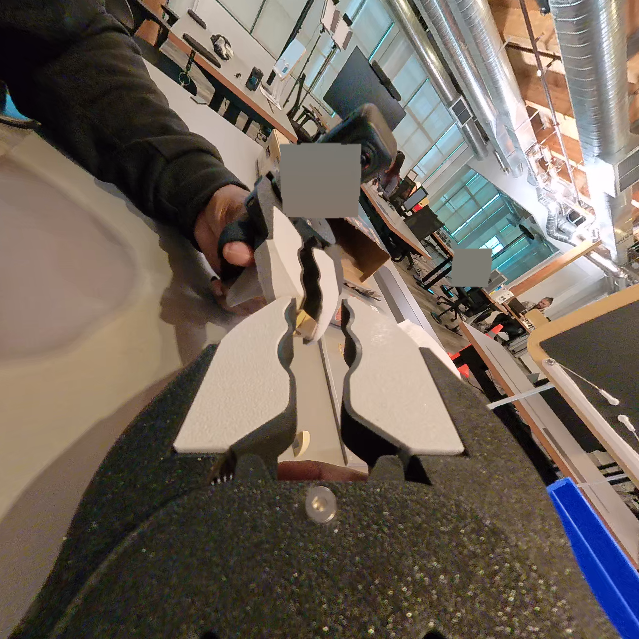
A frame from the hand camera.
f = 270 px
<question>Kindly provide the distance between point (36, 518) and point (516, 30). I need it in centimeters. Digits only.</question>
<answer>626.1</answer>
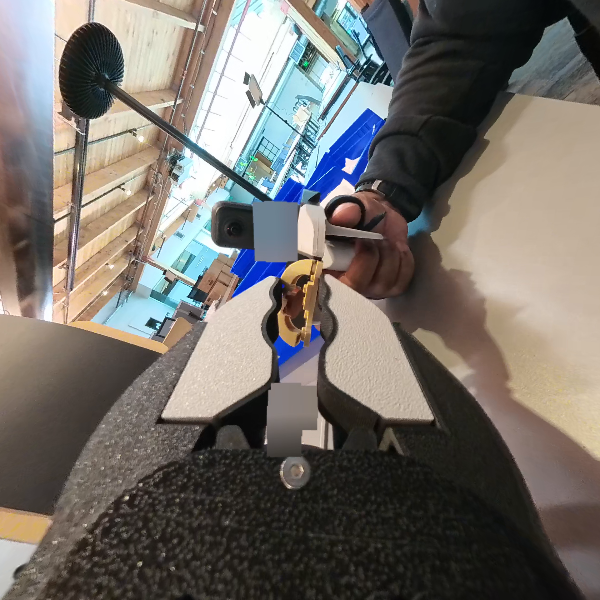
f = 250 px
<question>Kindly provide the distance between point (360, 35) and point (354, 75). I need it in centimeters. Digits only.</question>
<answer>88.0</answer>
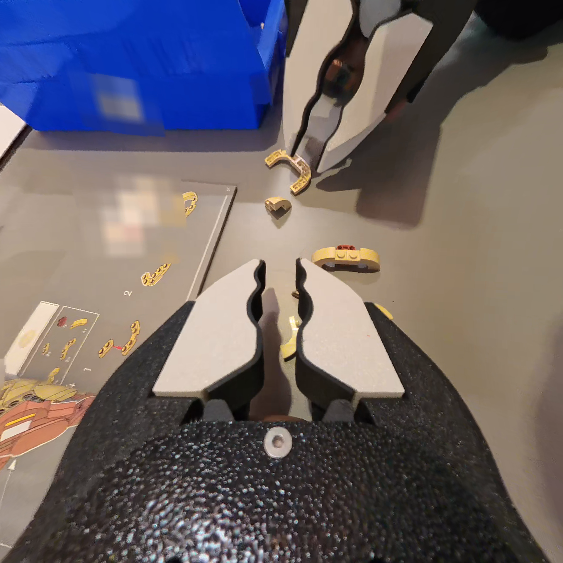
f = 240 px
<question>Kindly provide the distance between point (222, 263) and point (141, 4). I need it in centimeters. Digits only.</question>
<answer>17.1</answer>
